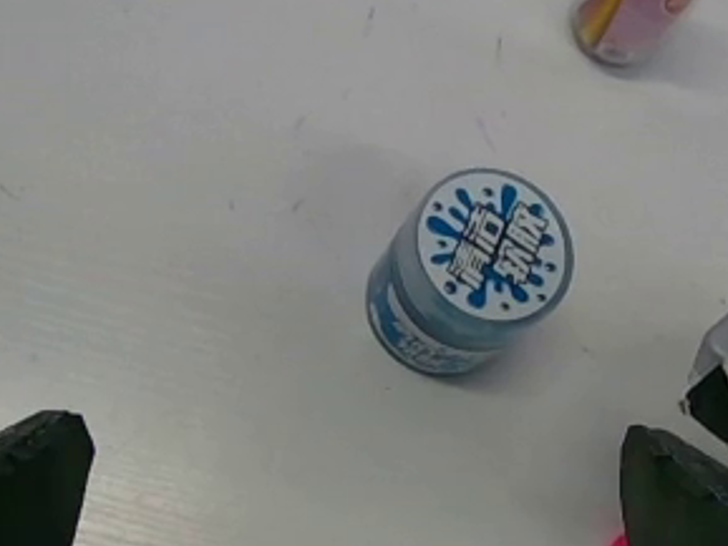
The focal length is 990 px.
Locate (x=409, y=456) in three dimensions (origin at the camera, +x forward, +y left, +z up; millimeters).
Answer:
(401, -19, -75)

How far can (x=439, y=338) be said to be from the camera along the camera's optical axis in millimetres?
374

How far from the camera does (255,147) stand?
43.2cm

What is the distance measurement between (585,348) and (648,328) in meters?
0.034

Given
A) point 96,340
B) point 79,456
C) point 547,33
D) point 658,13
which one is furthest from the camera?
point 547,33

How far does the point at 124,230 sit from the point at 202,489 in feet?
0.361

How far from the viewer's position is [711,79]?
504mm

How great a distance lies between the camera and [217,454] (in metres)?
0.384

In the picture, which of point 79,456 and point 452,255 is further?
point 452,255

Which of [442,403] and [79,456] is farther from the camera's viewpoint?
[442,403]

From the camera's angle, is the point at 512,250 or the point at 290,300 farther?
the point at 290,300

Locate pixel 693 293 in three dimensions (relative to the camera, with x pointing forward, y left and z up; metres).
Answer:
(0.459, -0.155, -0.010)

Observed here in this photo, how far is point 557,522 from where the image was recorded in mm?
406

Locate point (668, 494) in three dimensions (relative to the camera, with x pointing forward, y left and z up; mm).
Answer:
(122, -38, -28)

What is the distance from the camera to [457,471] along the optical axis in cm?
40.3

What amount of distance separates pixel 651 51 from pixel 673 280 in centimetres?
11.2

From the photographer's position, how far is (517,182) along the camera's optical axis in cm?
37.5

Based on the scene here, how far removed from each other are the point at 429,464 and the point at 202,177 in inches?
6.02

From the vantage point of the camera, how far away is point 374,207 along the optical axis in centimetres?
43.6

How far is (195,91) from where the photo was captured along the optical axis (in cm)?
43.5

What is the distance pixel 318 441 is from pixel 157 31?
0.632ft

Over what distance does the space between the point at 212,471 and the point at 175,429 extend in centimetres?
2.2

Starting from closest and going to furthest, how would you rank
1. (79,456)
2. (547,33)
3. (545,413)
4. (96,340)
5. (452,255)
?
(79,456) → (452,255) → (96,340) → (545,413) → (547,33)
